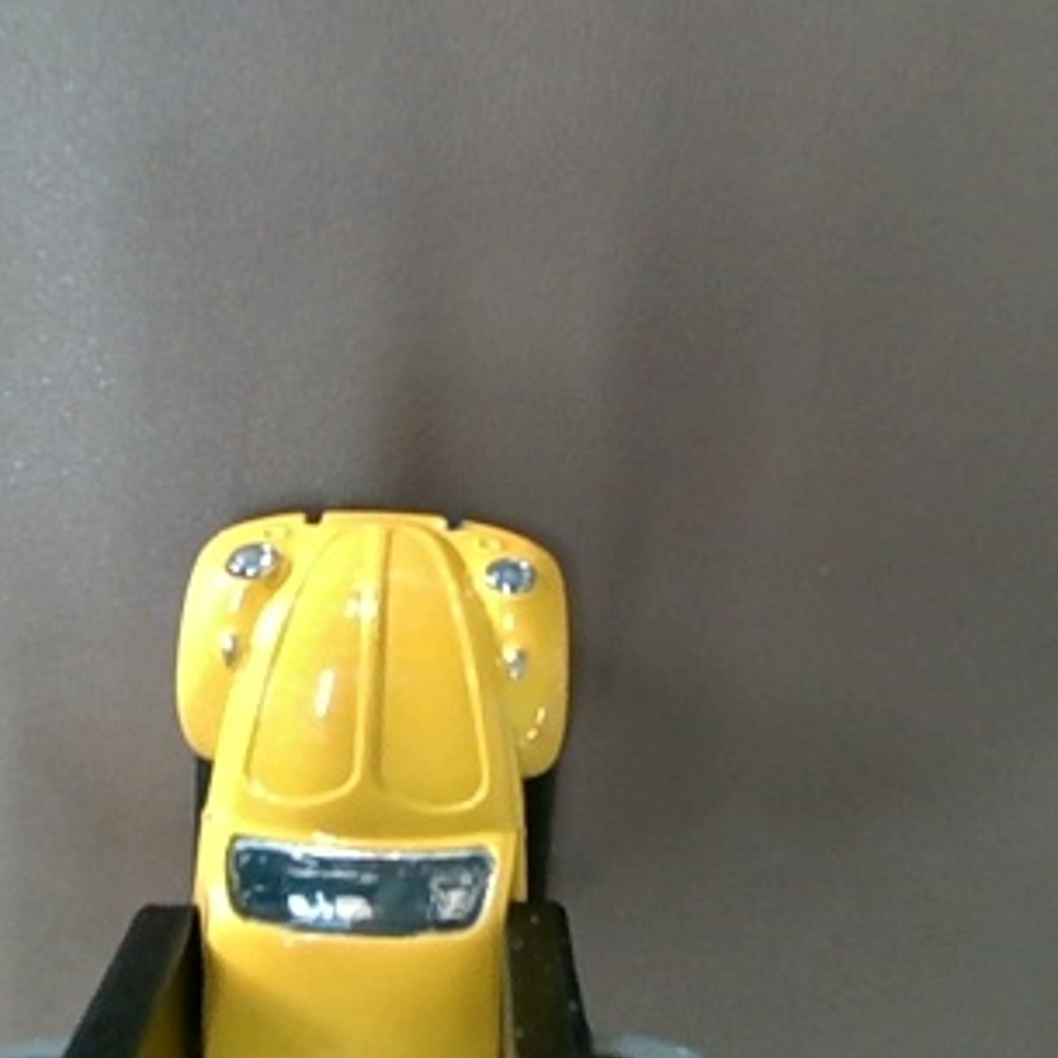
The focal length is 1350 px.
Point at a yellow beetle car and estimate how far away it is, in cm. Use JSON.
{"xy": [369, 671], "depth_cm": 15.2}
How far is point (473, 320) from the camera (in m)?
0.175
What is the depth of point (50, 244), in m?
0.171
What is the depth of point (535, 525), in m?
0.179
